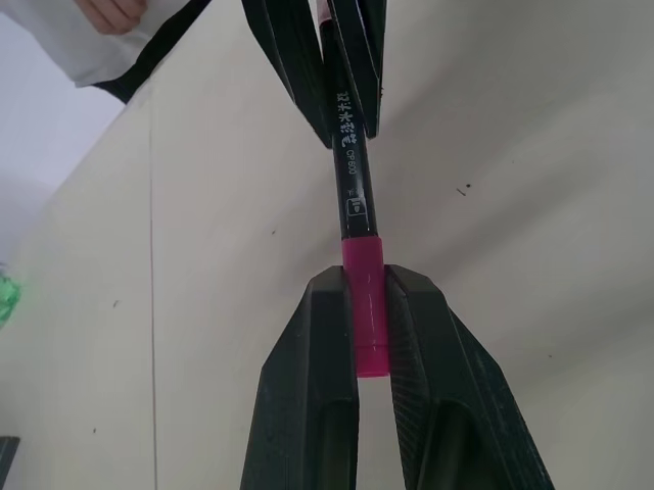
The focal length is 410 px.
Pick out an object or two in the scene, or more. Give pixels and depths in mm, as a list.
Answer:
- pink cap (365, 307): 93 mm

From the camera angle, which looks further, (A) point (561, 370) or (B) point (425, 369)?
(A) point (561, 370)

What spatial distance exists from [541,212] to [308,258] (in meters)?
0.109

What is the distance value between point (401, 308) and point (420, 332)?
1.0 centimetres

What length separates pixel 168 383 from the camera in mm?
249

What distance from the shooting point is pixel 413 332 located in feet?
0.229

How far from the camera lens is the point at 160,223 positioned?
34.2cm

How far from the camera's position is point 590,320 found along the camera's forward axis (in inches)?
4.82

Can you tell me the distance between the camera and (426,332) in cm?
6.9

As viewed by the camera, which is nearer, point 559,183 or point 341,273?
point 341,273

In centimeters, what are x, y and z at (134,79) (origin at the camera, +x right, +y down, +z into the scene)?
(-30.1, -26.3, 62.6)

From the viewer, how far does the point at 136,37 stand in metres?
0.574

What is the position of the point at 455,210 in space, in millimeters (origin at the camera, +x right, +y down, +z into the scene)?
(52, -14, 164)

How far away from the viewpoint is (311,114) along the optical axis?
0.115 m

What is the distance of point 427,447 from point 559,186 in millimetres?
117

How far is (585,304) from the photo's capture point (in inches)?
4.91

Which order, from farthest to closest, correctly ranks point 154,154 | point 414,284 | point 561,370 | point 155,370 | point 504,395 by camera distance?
point 154,154, point 155,370, point 561,370, point 414,284, point 504,395

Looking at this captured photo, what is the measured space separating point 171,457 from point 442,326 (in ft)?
0.696
